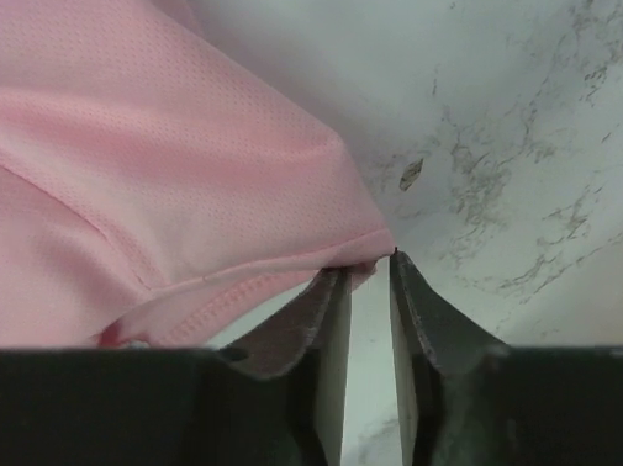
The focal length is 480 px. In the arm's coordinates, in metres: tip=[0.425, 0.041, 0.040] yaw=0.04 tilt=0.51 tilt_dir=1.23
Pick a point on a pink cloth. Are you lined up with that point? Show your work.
Pink cloth: pixel (162, 192)
Where the gripper would land: (368, 262)
Offset right in the image ≈ -0.058 m
Offset up in the image ≈ 0.024 m
Image right, in the arm's axes = (cos(yaw), sin(yaw)) = (cos(0.04), sin(0.04)) = (0.999, 0.040)
Image up, in the arm's axes = (-sin(yaw), cos(yaw)) = (-0.040, 0.999)
Move = offset right * image right + offset up * image up = -0.058 * (0.999, 0.040) + 0.024 * (-0.040, 0.999) = (-0.059, 0.022) m
New position = tip + move = (0.425, 0.041) + (-0.059, 0.022) = (0.366, 0.063) m
Distance to move = sqrt((-0.059)^2 + 0.022^2) = 0.063 m
Lined up (within 0.02 m)? 0.063 >= 0.02, so no
